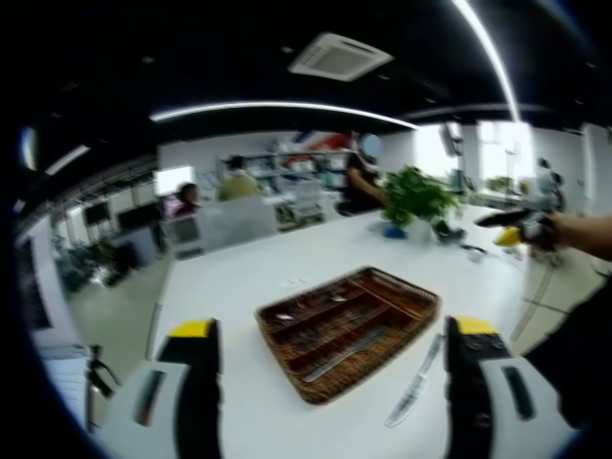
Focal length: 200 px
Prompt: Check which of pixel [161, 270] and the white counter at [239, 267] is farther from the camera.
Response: pixel [161, 270]

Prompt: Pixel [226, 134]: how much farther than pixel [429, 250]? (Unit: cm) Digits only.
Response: 362.0

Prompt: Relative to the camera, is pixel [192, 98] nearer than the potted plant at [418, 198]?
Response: no

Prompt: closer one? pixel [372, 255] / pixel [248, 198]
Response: pixel [372, 255]

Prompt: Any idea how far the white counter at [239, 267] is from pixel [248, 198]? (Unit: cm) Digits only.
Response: 56.4

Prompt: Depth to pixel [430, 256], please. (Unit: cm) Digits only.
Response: 70.1

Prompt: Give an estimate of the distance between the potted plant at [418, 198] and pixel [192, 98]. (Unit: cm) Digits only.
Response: 380.6

